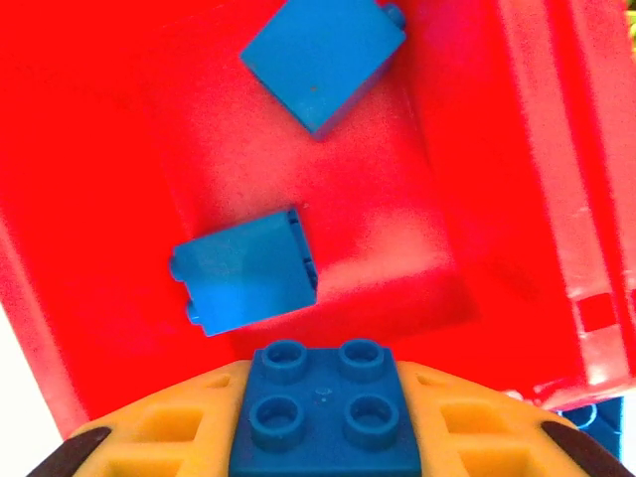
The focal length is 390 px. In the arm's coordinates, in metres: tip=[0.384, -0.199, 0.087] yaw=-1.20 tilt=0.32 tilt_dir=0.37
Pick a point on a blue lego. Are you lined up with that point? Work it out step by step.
Blue lego: pixel (323, 412)
Where the gripper would land: (324, 306)
Gap right in the image ≈ 0.000 m
Gap up in the image ≈ 0.009 m, ignoring height (the point only appears below the landing spot because of the viewpoint)
Image right, in the arm's axes = (cos(yaw), sin(yaw)) = (cos(-1.20), sin(-1.20)) = (0.362, -0.932)
Image up, in the arm's axes = (-sin(yaw), cos(yaw)) = (0.932, 0.362)
Move = gap right × image right + gap up × image up = 0.000 × (0.362, -0.932) + 0.009 × (0.932, 0.362) = (0.008, 0.003) m
New position = tip + move = (0.384, -0.199) + (0.008, 0.003) = (0.392, -0.196) m
Distance to move = √(0.008² + 0.003²) = 0.009 m
Lined up (within 0.02 m)? 0.009 < 0.02, so yes
